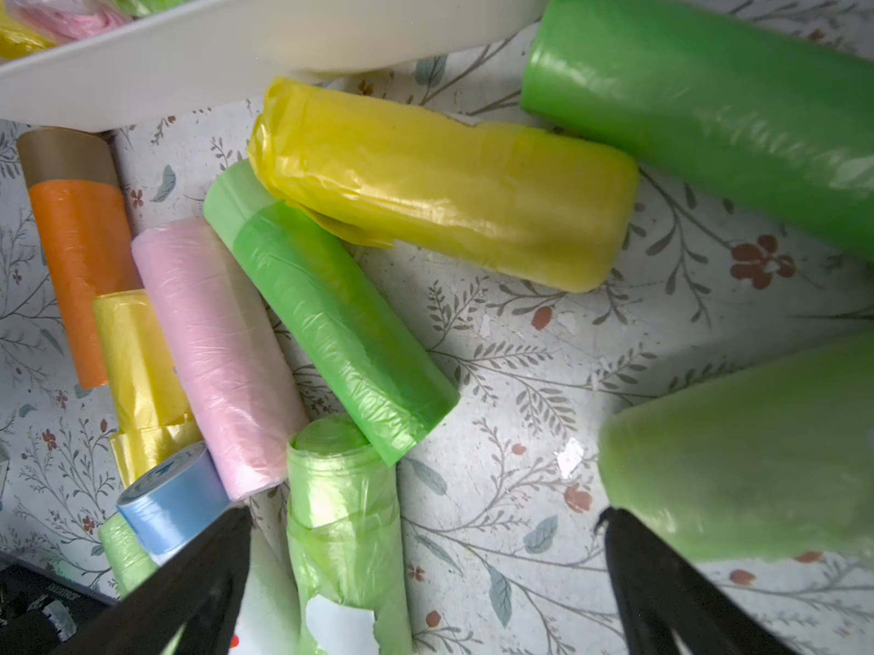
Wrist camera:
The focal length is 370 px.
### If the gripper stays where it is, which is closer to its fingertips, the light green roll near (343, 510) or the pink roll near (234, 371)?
the light green roll

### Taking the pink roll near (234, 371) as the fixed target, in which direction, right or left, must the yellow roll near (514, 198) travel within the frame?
left

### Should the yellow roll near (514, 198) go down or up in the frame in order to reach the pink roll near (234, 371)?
down

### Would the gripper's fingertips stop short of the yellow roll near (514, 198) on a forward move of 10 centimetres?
no

